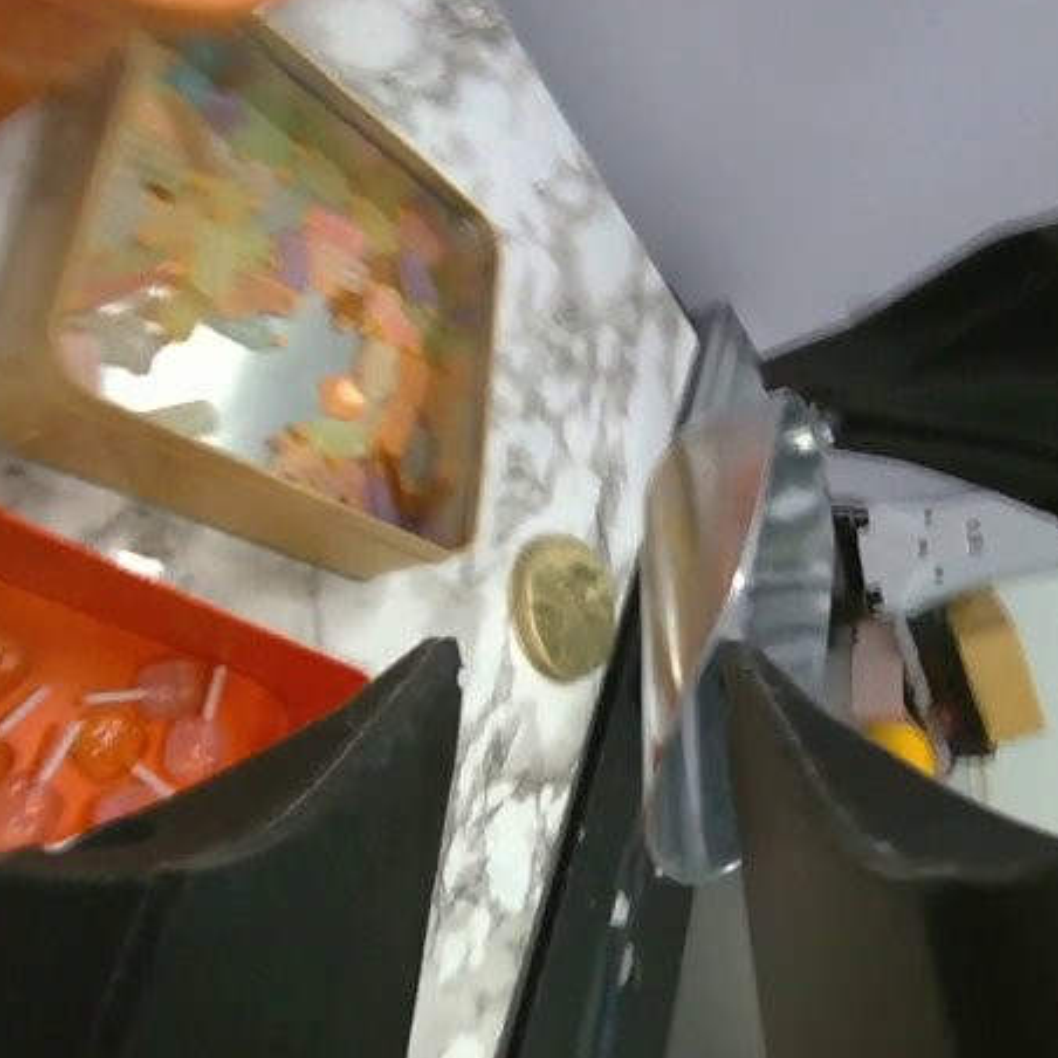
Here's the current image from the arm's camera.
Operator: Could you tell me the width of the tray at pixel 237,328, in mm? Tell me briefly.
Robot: 190 mm, roughly.
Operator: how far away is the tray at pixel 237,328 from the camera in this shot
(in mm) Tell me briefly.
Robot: Close to 366 mm.
